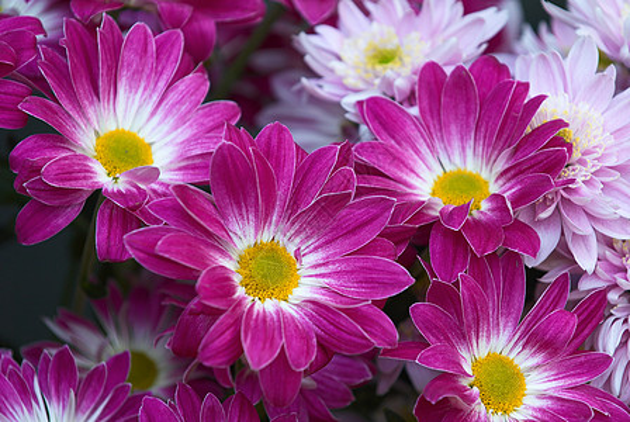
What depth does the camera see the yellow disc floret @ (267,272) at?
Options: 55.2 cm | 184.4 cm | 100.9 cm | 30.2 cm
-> 30.2 cm
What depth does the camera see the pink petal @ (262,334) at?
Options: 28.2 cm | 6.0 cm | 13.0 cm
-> 28.2 cm
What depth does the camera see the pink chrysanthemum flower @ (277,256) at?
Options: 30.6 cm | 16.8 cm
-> 30.6 cm
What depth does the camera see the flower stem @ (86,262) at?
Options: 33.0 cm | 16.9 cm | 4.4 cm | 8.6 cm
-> 33.0 cm
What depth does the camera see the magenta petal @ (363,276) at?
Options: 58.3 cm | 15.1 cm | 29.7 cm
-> 29.7 cm
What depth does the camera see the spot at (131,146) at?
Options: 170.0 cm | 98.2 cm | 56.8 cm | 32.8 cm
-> 32.8 cm
